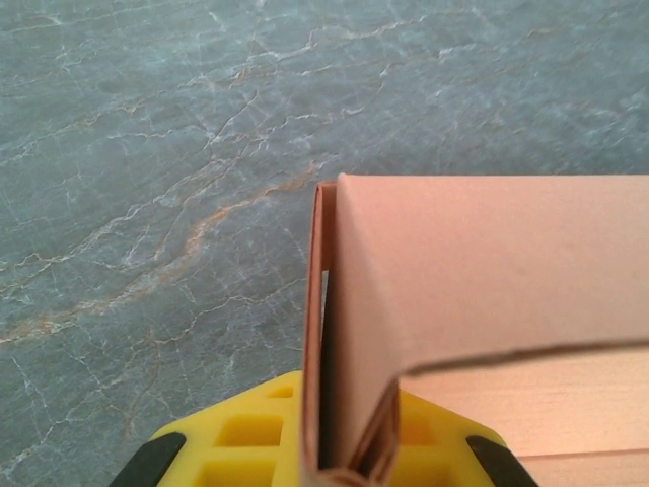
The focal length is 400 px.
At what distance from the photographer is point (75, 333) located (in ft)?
0.569

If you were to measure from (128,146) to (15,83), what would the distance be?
8.4cm

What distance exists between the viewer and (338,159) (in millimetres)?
231

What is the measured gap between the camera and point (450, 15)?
0.305 metres

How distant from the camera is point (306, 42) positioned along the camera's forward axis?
0.901ft

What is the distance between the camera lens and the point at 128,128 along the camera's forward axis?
226mm

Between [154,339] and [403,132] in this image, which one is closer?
[154,339]

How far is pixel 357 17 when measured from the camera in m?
0.293

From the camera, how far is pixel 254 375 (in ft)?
0.568

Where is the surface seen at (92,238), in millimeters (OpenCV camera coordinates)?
(-111, -3, 194)

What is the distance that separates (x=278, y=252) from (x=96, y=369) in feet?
0.310

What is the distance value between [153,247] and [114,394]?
6.8 centimetres

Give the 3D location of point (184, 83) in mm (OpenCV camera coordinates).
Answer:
(-84, -100, 246)

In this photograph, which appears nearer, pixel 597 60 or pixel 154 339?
pixel 154 339

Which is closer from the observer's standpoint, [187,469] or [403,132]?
[187,469]

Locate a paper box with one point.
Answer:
[487,274]

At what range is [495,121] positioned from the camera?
258 millimetres

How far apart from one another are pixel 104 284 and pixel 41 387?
0.048m
